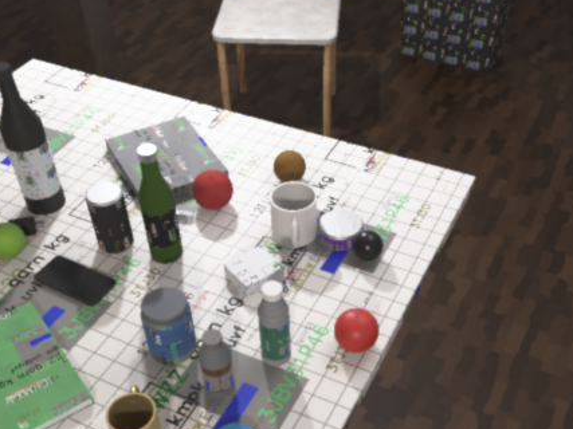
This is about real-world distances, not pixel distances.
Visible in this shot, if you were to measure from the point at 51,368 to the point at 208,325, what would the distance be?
25.9 centimetres

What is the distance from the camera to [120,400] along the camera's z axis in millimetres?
1001

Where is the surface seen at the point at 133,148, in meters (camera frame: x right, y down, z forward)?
(-0.324, -0.139, 1.585)

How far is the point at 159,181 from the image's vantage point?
1248mm

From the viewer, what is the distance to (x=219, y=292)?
1.286 metres

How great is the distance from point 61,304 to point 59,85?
75.0 cm

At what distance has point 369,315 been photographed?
1.154 m

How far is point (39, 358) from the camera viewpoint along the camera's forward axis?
116.4 cm

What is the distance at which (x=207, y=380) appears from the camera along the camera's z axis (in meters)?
1.091

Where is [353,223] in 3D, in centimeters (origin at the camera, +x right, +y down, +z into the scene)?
(12.4, 1.7, 136.4)

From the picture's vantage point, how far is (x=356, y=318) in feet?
3.752

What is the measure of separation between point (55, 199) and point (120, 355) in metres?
0.416

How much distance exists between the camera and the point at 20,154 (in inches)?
53.88

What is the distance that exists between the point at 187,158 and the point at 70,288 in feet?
1.298
